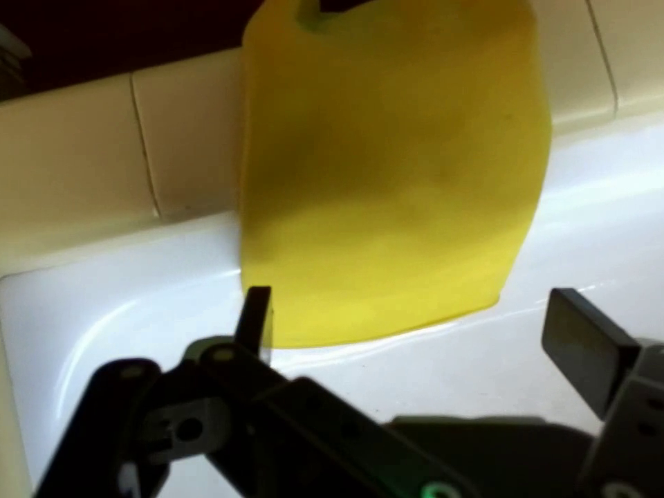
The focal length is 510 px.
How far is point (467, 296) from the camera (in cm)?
21.8
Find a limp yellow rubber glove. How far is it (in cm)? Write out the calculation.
Pixel: (398, 113)
Edge pixels: (242, 173), (543, 173)
Size in the image = 543 - 242 = 301 px
True size ≈ 10.1 cm
Depth = focal length × true size / size in the image = 510 × 10.1 / 301 = 17.1 cm
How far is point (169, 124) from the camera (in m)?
0.17
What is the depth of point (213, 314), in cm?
22.0
